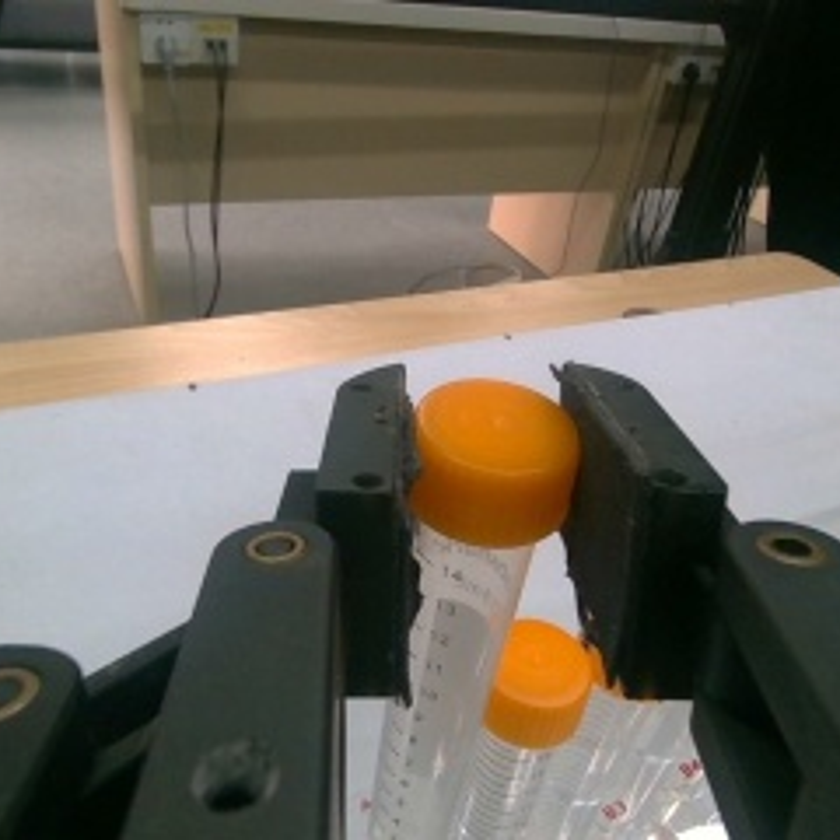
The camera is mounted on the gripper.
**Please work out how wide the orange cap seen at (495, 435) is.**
I'd estimate 2.0 cm.

